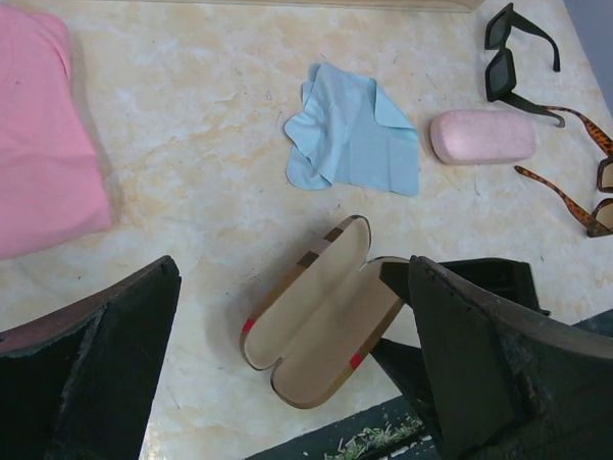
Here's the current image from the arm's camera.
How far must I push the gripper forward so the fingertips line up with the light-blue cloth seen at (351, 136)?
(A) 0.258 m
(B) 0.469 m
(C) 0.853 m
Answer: A
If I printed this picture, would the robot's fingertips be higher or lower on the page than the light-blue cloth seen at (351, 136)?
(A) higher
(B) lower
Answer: B
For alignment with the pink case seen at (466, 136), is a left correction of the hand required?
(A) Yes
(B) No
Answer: B
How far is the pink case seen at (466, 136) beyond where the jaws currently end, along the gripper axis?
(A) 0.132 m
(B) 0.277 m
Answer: B
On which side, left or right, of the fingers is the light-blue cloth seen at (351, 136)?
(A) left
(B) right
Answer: B
